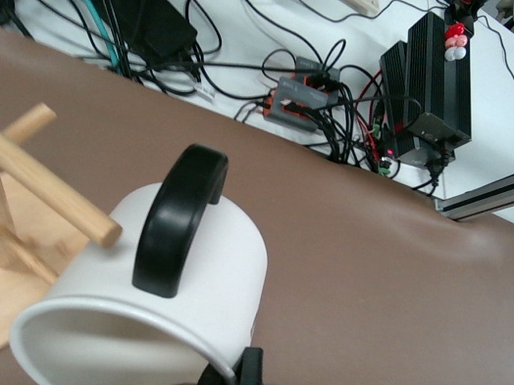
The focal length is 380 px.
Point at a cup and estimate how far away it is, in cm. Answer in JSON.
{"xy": [159, 306], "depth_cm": 12.6}
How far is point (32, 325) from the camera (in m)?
0.14
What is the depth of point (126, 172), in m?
0.48
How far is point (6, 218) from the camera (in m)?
0.28
